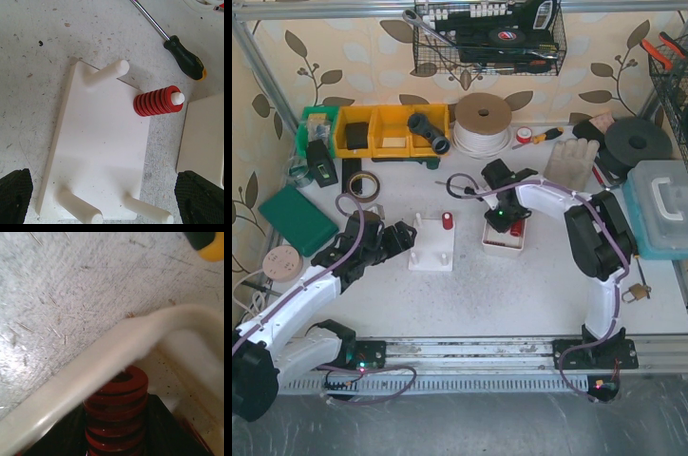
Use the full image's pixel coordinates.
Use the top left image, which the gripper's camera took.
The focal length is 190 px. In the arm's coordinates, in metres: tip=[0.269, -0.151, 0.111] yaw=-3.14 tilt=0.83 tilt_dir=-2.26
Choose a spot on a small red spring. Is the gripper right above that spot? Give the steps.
Small red spring: pixel (156, 101)
Going straight down, the gripper lands at: (49, 165)
Gap right in the picture ≈ 0.105 m
Gap up in the picture ≈ 0.066 m
Picture right, in the arm's axes = (cos(yaw), sin(yaw)) = (cos(-3.14), sin(-3.14)) = (-1.000, -0.002)
Picture up, in the arm's axes = (-sin(yaw), cos(yaw)) = (0.002, -1.000)
Move = gap right × picture right + gap up × picture up = 0.105 × (-1.000, -0.002) + 0.066 × (0.002, -1.000) = (-0.105, -0.066) m
New position = tip + move = (0.269, -0.151) + (-0.105, -0.066) = (0.164, -0.217) m
Length of the move = √((-0.105)² + (-0.066)²) = 0.124 m
Lined up (within 0.02 m)? 0.124 ≥ 0.02, so no
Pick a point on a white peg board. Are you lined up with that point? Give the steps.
White peg board: pixel (101, 143)
Going straight down, the gripper lands at: (49, 165)
Gap right in the picture ≈ 0.056 m
Gap up in the picture ≈ 0.021 m
Picture right, in the arm's axes = (cos(yaw), sin(yaw)) = (cos(-3.14), sin(-3.14)) = (-1.000, -0.002)
Picture up, in the arm's axes = (-sin(yaw), cos(yaw)) = (0.002, -1.000)
Move = gap right × picture right + gap up × picture up = 0.056 × (-1.000, -0.002) + 0.021 × (0.002, -1.000) = (-0.056, -0.021) m
New position = tip + move = (0.269, -0.151) + (-0.056, -0.021) = (0.213, -0.172) m
Length of the move = √((-0.056)² + (-0.021)²) = 0.060 m
Lined up (within 0.02 m)? 0.060 ≥ 0.02, so no
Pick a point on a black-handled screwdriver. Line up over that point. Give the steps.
Black-handled screwdriver: pixel (184, 57)
Going straight down, the gripper lands at: (49, 165)
Gap right in the picture ≈ 0.215 m
Gap up in the picture ≈ 0.162 m
Picture right, in the arm's axes = (cos(yaw), sin(yaw)) = (cos(-3.14), sin(-3.14)) = (-1.000, -0.002)
Picture up, in the arm's axes = (-sin(yaw), cos(yaw)) = (0.002, -1.000)
Move = gap right × picture right + gap up × picture up = 0.215 × (-1.000, -0.002) + 0.162 × (0.002, -1.000) = (-0.215, -0.162) m
New position = tip + move = (0.269, -0.151) + (-0.215, -0.162) = (0.054, -0.313) m
Length of the move = √((-0.215)² + (-0.162)²) = 0.269 m
Lined up already (within 0.02 m)? 0.269 ≥ 0.02, so no
